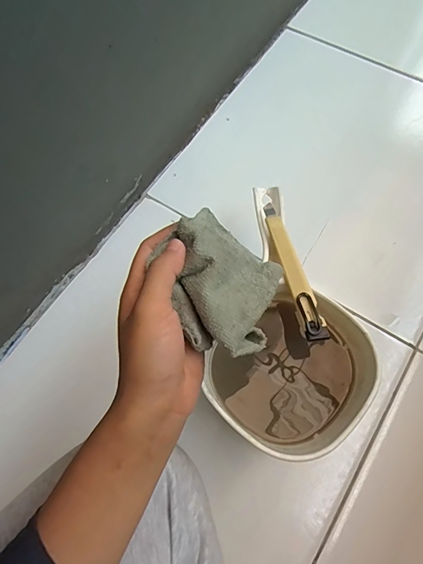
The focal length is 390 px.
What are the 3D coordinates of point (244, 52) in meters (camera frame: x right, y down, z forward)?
(0.052, -0.361, 0.606)

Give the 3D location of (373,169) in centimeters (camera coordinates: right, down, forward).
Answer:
(24.6, -17.2, 58.6)

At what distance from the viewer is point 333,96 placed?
597mm

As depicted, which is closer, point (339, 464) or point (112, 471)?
point (112, 471)

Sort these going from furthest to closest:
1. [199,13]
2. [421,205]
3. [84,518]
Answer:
[421,205] > [199,13] > [84,518]

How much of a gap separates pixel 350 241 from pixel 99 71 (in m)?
0.373

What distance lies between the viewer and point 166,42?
1.480 ft

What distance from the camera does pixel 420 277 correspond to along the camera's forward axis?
0.535m

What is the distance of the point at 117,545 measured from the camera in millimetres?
236

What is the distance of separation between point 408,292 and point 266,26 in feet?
1.548

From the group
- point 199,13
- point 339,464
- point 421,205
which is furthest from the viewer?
point 421,205

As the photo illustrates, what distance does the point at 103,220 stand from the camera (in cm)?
49.8

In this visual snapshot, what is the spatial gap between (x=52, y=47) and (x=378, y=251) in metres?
0.457

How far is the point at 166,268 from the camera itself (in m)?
0.237

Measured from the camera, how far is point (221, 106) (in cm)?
60.0

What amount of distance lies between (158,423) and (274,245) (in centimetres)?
21.2

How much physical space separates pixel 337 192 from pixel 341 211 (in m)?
0.033

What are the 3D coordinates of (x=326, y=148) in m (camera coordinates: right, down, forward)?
(0.177, -0.206, 0.594)

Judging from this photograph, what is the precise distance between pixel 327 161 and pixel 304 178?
4.6 cm

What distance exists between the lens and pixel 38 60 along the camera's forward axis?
0.982 ft

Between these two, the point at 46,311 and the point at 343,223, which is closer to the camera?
the point at 46,311

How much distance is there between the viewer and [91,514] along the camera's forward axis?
225mm

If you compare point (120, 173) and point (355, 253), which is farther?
point (355, 253)
